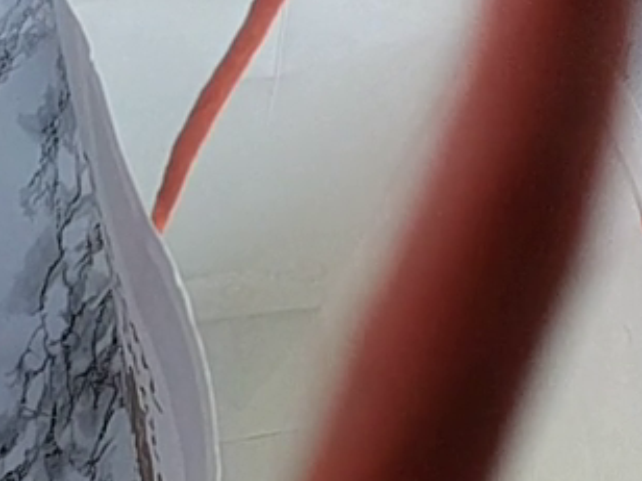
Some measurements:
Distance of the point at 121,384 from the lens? 35.4 cm
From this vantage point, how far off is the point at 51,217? 38.5 cm
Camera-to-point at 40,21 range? 43.9 cm
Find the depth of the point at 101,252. 38.3 cm
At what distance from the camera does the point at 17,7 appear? 44.2 cm
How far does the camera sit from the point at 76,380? 35.1 cm
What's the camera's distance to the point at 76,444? 33.8 cm
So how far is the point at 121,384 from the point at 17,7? 27.8 cm
